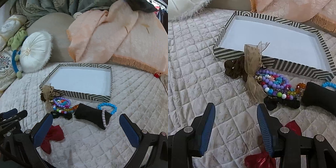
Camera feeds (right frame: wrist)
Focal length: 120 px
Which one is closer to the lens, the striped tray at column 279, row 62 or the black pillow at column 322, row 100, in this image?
black pillow
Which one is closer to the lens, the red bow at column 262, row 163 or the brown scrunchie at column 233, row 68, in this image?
red bow
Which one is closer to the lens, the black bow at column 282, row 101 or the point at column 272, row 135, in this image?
point at column 272, row 135
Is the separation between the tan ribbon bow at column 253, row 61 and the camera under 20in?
yes
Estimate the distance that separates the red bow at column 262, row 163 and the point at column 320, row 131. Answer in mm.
138
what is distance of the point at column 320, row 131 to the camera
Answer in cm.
21.4
